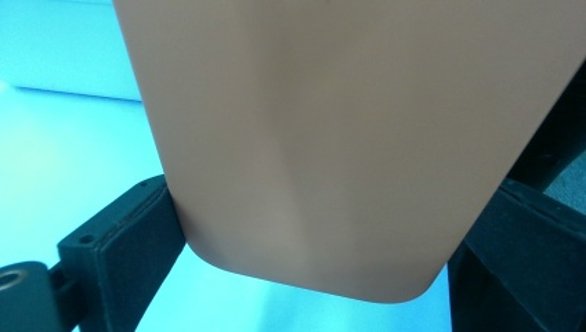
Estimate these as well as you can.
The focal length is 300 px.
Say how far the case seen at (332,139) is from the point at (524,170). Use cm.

Roughly 42.9 centimetres

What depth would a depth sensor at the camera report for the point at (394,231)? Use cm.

Roughly 7.1 centimetres

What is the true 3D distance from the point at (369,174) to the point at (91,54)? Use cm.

Roughly 24.1 centimetres

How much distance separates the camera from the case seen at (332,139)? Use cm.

Roughly 6.0 centimetres

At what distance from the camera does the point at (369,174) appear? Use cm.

Roughly 6.3 centimetres

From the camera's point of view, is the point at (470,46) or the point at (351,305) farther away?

The point at (351,305)

